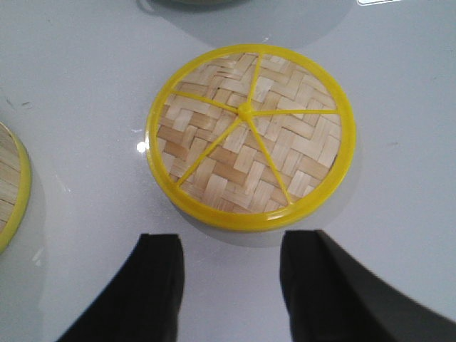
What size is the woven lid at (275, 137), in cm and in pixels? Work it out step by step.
Physical size ≈ 22.0 cm
Endpoints: (146, 137), (354, 137)
Size in the image = 354 − 146 = 208 px
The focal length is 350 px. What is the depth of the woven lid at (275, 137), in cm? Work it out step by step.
Distance from the camera = focal length × physical size ÷ size in the image = 350 × 22.0 ÷ 208 = 37.0 cm
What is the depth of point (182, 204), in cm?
35.0
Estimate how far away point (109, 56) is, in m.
0.460
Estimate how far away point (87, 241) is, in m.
0.360
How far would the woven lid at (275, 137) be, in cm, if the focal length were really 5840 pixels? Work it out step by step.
Distance from the camera = focal length × physical size ÷ size in the image = 5840 × 22.0 ÷ 208 = 617.7 cm
